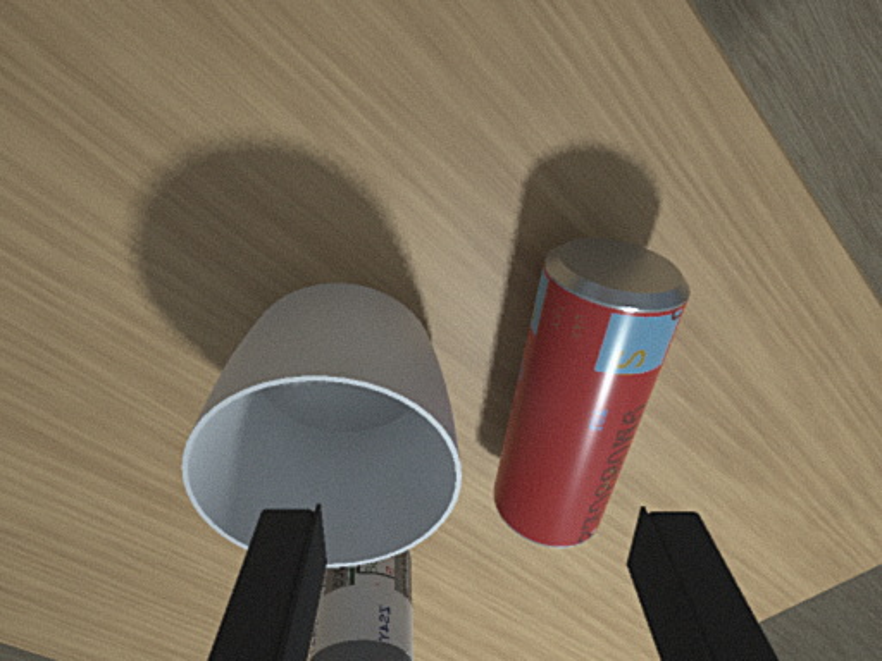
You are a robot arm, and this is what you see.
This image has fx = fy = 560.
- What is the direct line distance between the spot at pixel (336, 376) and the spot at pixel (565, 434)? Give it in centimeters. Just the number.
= 9.7
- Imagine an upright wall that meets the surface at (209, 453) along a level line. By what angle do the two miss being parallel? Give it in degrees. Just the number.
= 2
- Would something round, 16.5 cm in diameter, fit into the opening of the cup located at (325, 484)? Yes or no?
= No.
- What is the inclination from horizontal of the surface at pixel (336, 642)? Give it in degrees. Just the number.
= 89
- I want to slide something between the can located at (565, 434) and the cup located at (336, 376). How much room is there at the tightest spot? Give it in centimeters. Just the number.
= 2.9
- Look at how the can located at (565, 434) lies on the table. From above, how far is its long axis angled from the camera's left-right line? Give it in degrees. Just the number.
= 84
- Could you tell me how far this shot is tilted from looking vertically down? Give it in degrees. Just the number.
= 33
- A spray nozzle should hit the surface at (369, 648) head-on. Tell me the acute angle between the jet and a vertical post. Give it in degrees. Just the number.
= 90
